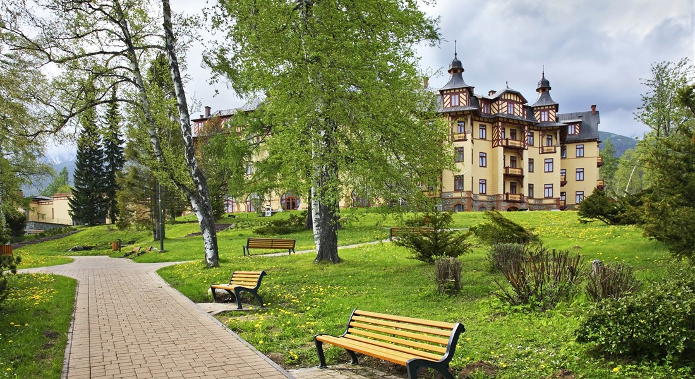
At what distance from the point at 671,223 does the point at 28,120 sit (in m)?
22.8

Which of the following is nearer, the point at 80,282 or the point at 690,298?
the point at 690,298

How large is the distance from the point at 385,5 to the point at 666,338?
407 inches

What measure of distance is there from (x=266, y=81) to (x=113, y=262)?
15.8 metres

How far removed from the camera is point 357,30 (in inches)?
519

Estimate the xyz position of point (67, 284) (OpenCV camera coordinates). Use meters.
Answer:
(-7.88, 2.68, 13.66)

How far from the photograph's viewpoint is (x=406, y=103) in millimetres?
14141

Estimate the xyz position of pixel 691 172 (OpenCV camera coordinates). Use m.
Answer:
(7.23, -0.35, 10.18)

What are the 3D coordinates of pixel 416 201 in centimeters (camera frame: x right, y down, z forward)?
(194, 35, 1360)

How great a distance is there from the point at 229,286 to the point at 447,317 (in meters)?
4.68

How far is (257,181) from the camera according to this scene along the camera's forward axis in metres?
23.0

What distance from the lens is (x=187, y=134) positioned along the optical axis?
16.5 m

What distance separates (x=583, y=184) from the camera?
56562 mm

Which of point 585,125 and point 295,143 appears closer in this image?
point 295,143

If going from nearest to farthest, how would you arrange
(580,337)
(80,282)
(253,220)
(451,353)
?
1. (451,353)
2. (580,337)
3. (80,282)
4. (253,220)

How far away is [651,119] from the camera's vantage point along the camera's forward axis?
3431cm

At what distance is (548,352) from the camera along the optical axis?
5574 millimetres

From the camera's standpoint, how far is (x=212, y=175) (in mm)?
40625

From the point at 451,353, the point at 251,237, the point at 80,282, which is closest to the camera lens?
the point at 451,353

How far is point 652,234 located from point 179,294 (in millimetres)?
10521

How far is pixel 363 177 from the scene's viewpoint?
12625 millimetres

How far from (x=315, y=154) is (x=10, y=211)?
1133 inches

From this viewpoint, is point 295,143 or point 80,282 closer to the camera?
point 295,143
